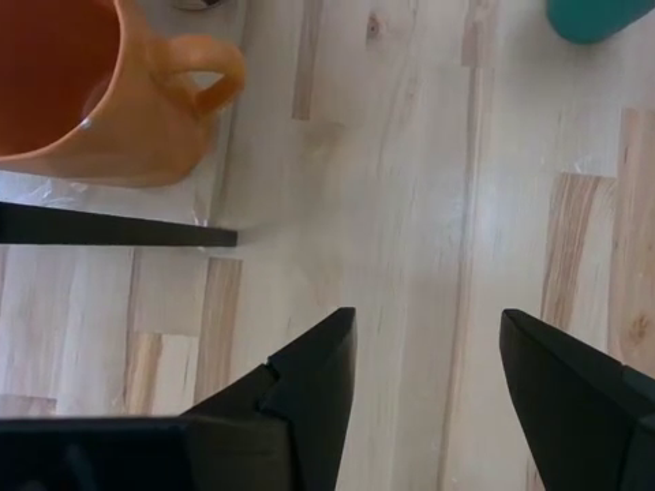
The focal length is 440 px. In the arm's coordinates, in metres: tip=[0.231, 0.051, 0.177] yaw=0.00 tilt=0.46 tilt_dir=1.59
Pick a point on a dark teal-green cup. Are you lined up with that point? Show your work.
Dark teal-green cup: pixel (587, 21)
Spot straight below the gripper: (410, 309)
Gap right in the picture ≈ 0.110 m
Gap up in the picture ≈ 0.175 m
Picture right, in the arm's axes = (cos(yaw), sin(yaw)) = (cos(0.00), sin(0.00)) = (1.000, 0.000)
Picture up, in the arm's axes = (-sin(yaw), cos(yaw)) = (0.000, 1.000)
Move = gap right × picture right + gap up × picture up = 0.110 × (1.000, 0.000) + 0.175 × (0.000, 1.000) = (0.110, 0.175) m
Target = tip + move = (0.231, 0.051) + (0.110, 0.175) = (0.341, 0.226) m
Distance to move = √(0.110² + 0.175²) = 0.207 m
Lined up (within 0.02 m)? 0.207 ≥ 0.02, so no
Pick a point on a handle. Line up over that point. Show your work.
Handle: pixel (197, 53)
Spot straight below the gripper: (410, 309)
Gap right in the picture ≈ -0.082 m
Gap up in the picture ≈ 0.098 m
Picture right, in the arm's axes = (cos(yaw), sin(yaw)) = (cos(0.00), sin(0.00)) = (1.000, 0.000)
Picture up, in the arm's axes = (-sin(yaw), cos(yaw)) = (0.000, 1.000)
Move = gap right × picture right + gap up × picture up = -0.082 × (1.000, 0.000) + 0.098 × (0.000, 1.000) = (-0.082, 0.098) m
Target = tip + move = (0.231, 0.051) + (-0.082, 0.098) = (0.149, 0.149) m
Distance to move = √((-0.082)² + 0.098²) = 0.128 m
Lined up before moving (within 0.02 m)? 0.128 ≥ 0.02, so no
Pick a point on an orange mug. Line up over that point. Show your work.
Orange mug: pixel (96, 62)
Spot straight below the gripper: (410, 309)
Gap right in the picture ≈ -0.164 m
Gap up in the picture ≈ 0.130 m
Picture right, in the arm's axes = (cos(yaw), sin(yaw)) = (cos(0.00), sin(0.00)) = (1.000, 0.000)
Picture up, in the arm's axes = (-sin(yaw), cos(yaw)) = (0.000, 1.000)
Move = gap right × picture right + gap up × picture up = -0.164 × (1.000, 0.000) + 0.130 × (0.000, 1.000) = (-0.164, 0.130) m
Target = tip + move = (0.231, 0.051) + (-0.164, 0.130) = (0.067, 0.181) m
Distance to move = √((-0.164)² + 0.130²) = 0.209 m
Lined up before moving (within 0.02 m)? 0.209 ≥ 0.02, so no
